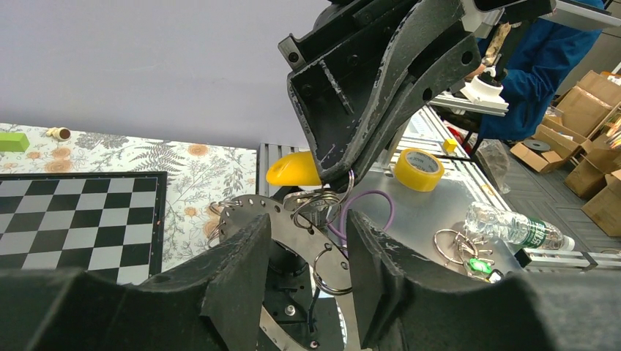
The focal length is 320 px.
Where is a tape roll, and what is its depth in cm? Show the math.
Location: (417, 168)
Endpoints: (397, 160), (439, 180)
Size in pixels = √((439 − 397)² + (180 − 160)²) = 47 px
Actual size ≈ 10.2 cm
Distance from the camera = focal length × actual size ÷ size in pixels = 320 × 10.2 ÷ 47 = 69.4 cm
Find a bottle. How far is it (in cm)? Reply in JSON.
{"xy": [512, 227], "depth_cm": 62.8}
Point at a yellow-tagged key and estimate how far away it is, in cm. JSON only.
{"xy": [293, 168], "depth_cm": 15.4}
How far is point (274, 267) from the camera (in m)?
0.463
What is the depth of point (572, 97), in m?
3.010
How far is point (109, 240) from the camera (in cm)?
44.1
